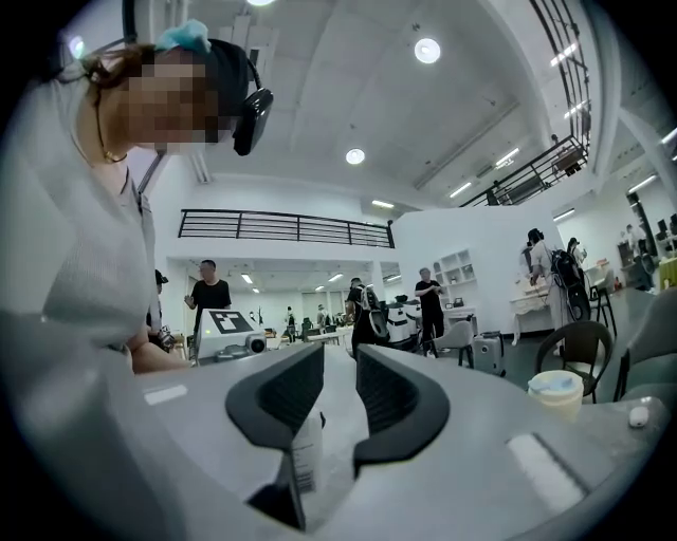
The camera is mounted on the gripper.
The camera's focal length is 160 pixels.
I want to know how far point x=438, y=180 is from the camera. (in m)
5.61
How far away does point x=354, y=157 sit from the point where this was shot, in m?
3.82
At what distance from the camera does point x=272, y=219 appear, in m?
3.86
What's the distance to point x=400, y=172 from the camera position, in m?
5.46
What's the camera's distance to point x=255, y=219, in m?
3.65
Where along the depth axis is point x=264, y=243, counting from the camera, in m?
3.52
